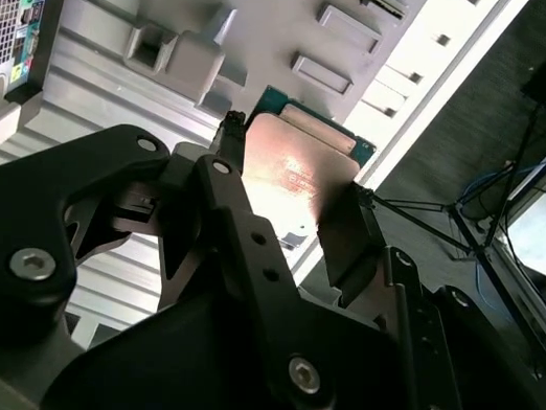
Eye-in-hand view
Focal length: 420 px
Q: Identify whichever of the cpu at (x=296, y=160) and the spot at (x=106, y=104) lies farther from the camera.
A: spot at (x=106, y=104)
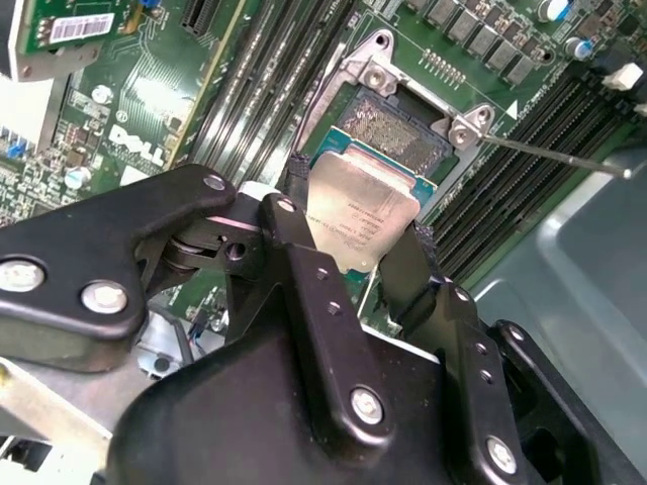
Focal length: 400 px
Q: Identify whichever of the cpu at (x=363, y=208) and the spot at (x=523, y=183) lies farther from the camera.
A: spot at (x=523, y=183)
